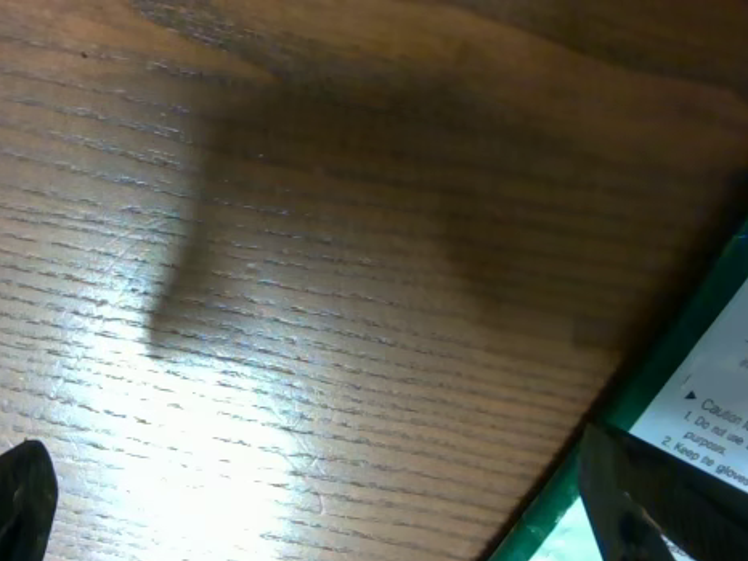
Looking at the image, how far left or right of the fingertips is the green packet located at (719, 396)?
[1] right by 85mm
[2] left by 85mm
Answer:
[1] right by 85mm
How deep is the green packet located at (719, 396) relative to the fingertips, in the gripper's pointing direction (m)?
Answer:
0.015m
